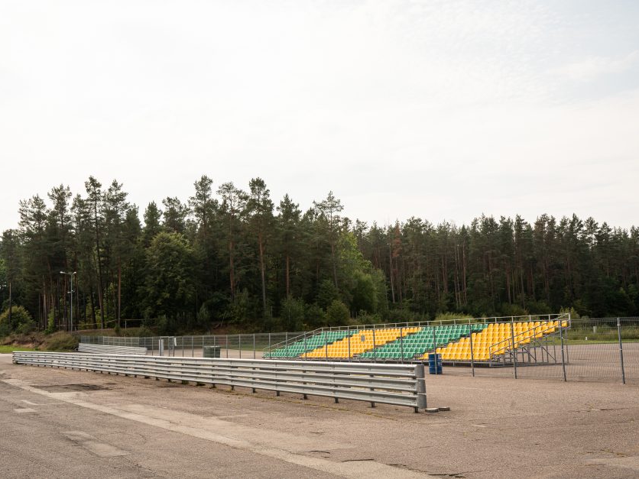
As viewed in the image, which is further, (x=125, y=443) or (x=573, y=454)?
(x=125, y=443)

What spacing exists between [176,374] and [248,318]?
5548 cm

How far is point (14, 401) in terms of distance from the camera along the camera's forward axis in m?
17.3

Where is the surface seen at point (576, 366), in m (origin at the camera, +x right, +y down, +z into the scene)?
(10.23, 5.06, 23.43)

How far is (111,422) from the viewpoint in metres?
12.6

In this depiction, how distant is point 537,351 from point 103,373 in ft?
77.5

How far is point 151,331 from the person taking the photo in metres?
74.4

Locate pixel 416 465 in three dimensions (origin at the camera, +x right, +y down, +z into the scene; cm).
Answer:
(133, 309, 804)

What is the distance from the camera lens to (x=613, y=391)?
52.0ft

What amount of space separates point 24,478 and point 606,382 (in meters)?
16.8

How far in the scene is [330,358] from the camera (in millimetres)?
35495

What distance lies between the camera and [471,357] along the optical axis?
22999mm

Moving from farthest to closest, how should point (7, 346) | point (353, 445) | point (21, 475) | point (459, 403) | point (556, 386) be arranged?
point (7, 346), point (556, 386), point (459, 403), point (353, 445), point (21, 475)

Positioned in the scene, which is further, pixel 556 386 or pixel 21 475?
pixel 556 386

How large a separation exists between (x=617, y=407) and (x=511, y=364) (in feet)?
46.7

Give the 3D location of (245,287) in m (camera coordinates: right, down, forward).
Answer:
(-10.00, 6.56, 79.96)

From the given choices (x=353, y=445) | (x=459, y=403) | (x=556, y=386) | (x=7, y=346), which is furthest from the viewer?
(x=7, y=346)

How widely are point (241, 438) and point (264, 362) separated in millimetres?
7093

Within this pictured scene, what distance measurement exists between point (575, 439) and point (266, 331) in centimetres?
6827

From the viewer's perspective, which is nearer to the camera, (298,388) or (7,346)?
(298,388)

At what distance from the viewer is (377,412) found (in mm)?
13370

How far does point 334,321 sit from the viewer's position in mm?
78428

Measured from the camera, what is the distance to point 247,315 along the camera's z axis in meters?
77.1
